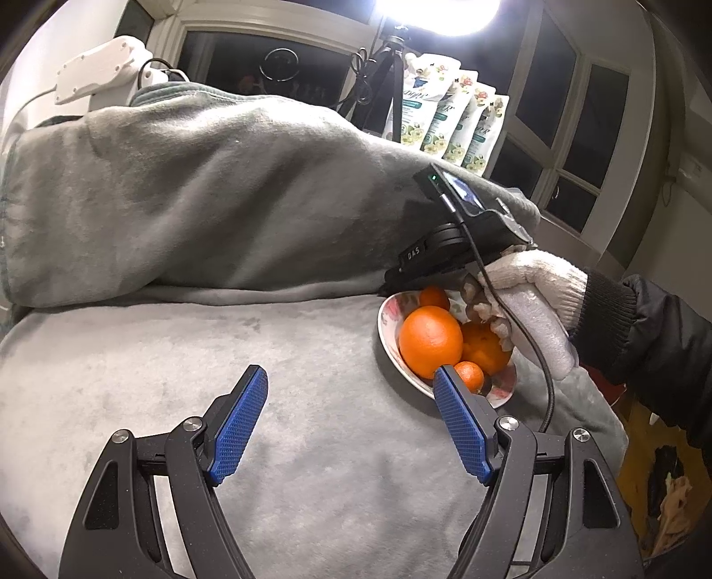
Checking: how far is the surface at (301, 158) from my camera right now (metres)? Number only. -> 0.230
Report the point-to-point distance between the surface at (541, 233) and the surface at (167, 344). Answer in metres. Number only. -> 0.693
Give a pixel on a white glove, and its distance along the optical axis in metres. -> (531, 279), 0.185m
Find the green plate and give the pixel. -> Not in frame.
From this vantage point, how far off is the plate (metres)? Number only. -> 0.285
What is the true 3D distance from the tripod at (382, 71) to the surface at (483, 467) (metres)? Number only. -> 0.428
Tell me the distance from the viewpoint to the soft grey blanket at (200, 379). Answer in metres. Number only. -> 0.194
